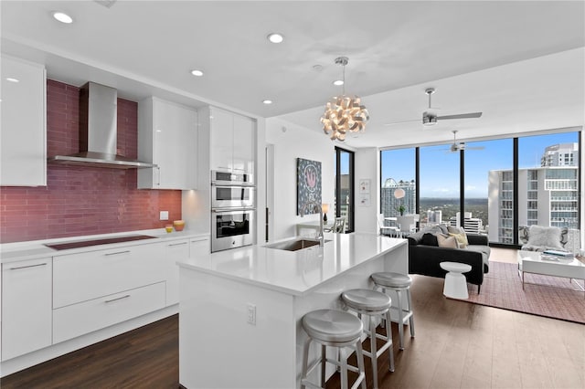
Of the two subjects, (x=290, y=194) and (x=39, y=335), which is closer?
(x=39, y=335)

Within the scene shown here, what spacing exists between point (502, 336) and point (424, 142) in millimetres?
6383

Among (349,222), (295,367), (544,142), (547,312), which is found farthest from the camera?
(349,222)

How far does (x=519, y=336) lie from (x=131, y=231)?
4370 millimetres

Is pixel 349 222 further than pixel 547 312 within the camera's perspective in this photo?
Yes

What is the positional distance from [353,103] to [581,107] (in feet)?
16.6

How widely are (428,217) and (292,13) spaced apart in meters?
7.90

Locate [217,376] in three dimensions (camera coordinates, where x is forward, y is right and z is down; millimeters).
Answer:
(1918, -492, 1189)

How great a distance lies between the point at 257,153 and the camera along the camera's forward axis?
451 centimetres

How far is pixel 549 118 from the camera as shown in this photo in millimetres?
5711

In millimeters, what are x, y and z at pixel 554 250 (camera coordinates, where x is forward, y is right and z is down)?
(4734, 4215, 905)

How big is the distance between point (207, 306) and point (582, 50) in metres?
4.28

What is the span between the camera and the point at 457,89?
4.06m

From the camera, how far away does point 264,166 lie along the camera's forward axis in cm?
468

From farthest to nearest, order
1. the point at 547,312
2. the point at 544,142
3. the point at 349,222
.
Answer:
the point at 349,222 → the point at 544,142 → the point at 547,312

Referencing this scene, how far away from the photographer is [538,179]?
7.12 m

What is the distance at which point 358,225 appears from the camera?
933 centimetres

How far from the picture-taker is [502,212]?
755 centimetres

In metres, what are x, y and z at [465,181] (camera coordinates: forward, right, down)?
(7.96, 4.69, -0.36)

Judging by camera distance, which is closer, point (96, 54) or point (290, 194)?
point (96, 54)

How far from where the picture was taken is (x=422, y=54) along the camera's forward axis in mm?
2557

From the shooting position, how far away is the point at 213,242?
390 centimetres

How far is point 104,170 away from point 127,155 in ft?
1.20
